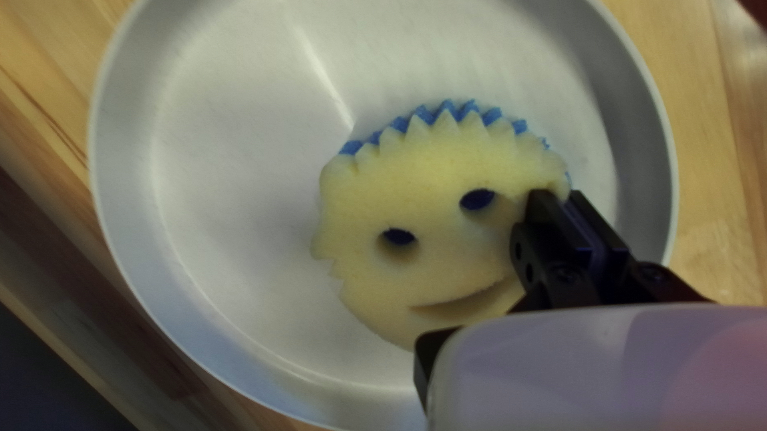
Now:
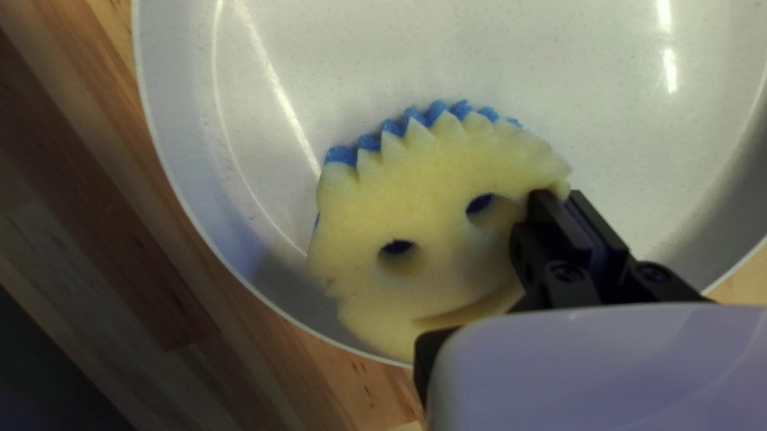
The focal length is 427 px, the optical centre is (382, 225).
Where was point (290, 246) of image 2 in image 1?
[246, 334]
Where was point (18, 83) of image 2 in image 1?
[45, 227]
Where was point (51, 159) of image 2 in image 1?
[73, 274]
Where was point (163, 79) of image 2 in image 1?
[130, 237]
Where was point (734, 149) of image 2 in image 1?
hidden
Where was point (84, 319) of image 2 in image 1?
[112, 376]
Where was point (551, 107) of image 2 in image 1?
hidden
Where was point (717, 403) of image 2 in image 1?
on the gripper
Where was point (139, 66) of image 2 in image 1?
[109, 236]
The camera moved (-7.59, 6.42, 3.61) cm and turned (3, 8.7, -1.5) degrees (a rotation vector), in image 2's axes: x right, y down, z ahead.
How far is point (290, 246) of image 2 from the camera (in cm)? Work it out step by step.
Match in image 1: (246, 334)
Lens distortion: small
With the camera's turn undone = (246, 334) rotated by (-3, -8.7, 1.5) degrees = (164, 361)
Disparity in x = 164 − 290 = -126 px
Pixels from centre = 164 − 382 = -218 px
Depth = (focal length × move right − pixels from centre × move ahead) / disparity = (427 × (-7.59) − (-218) × 3.61) / (-126) = (-3240.93 − (-786.98)) / (-126) = -2453.95 / (-126) = 19.5 cm
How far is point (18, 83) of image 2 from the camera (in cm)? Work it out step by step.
Match in image 1: (45, 227)
Lens distortion: small
With the camera's turn undone = (45, 227) rotated by (-3, -8.7, 1.5) degrees = (-76, 240)
Disparity in y = 240 − 83 = 157 px
Pixels from centre = 240 − 225 = 15 px
Depth = (focal length × move down − pixels from centre × move ahead) / disparity = (427 × 6.42 − 15 × 3.61) / 157 = (2741.34 − 54.15) / 157 = 2687.19 / 157 = 17.1 cm
